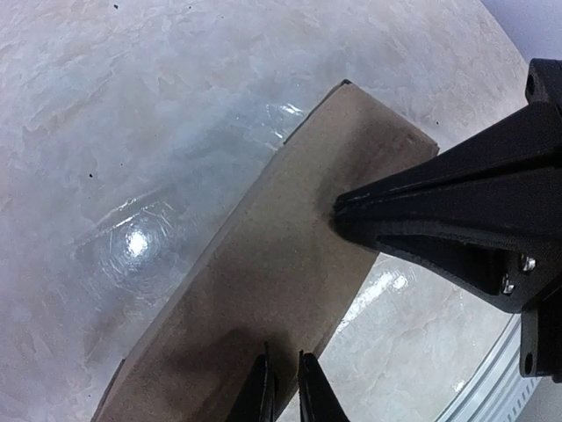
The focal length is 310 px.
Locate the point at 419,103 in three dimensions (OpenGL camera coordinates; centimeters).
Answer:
(13.0, 10.2, -26.1)

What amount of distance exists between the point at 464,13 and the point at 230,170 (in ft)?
1.393

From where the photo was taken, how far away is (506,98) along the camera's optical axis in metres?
0.318

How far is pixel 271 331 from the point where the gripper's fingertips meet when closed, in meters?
0.013

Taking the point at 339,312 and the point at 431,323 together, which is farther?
the point at 431,323

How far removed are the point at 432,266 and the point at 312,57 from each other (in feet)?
0.673

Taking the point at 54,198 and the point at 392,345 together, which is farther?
the point at 392,345

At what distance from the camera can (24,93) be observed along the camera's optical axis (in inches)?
6.58

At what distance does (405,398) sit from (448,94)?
0.960 ft

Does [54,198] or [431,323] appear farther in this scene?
[431,323]

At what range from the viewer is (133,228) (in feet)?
0.585

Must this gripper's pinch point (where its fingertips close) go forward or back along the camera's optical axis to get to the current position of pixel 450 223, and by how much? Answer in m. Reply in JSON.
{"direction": "back", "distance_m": 0.025}

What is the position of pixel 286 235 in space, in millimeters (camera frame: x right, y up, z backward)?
(2, -8, -107)

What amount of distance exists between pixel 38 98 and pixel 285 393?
246mm

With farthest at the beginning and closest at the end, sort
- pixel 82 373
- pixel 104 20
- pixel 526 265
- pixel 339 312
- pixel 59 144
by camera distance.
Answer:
1. pixel 104 20
2. pixel 59 144
3. pixel 82 373
4. pixel 339 312
5. pixel 526 265

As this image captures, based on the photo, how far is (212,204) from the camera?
19.5 centimetres

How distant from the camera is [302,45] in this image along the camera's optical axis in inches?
9.33

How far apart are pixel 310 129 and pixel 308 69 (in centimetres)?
14.3

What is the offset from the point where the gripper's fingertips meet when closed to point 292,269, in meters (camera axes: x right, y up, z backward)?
(0.002, 0.031, -0.011)

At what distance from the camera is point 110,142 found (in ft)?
0.598

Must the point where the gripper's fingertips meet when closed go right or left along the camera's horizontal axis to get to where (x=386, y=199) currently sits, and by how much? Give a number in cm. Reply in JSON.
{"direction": "right", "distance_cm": 3.0}

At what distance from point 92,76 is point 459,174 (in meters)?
0.236

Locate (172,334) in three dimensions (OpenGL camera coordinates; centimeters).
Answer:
(-3.7, -4.1, -9.5)

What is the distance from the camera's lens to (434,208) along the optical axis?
75 mm

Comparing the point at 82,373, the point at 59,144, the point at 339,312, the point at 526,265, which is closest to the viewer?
the point at 526,265

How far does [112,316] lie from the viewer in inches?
6.49

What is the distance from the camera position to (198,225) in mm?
190
